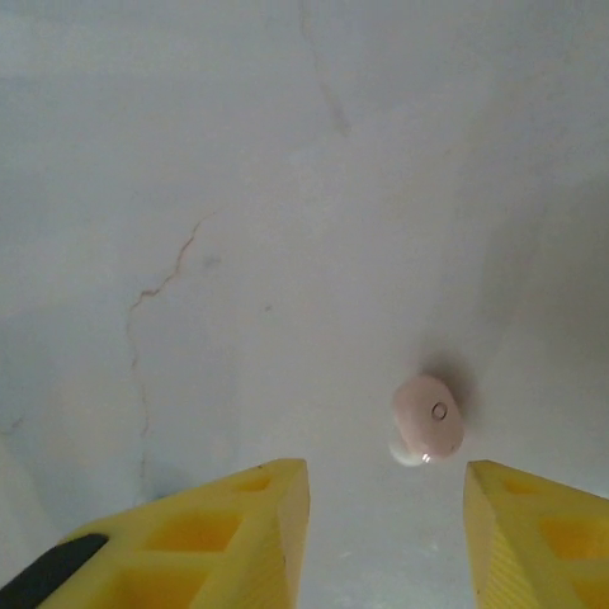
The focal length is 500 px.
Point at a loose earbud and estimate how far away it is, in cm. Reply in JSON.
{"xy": [429, 419], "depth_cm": 11.9}
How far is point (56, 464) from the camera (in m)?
0.296
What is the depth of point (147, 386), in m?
0.205
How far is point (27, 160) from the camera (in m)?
0.192
